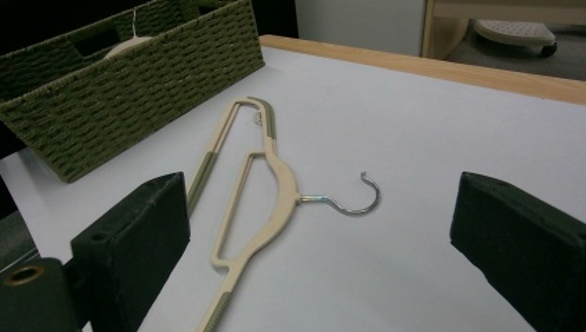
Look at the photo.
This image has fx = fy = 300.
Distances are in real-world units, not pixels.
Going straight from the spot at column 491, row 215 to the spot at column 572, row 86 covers 459 mm.
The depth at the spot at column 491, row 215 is 80 mm.
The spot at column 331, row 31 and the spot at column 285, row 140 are 1553 mm apart.
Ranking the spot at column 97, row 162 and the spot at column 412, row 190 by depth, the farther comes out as the spot at column 97, row 162.
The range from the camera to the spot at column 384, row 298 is 223 mm.
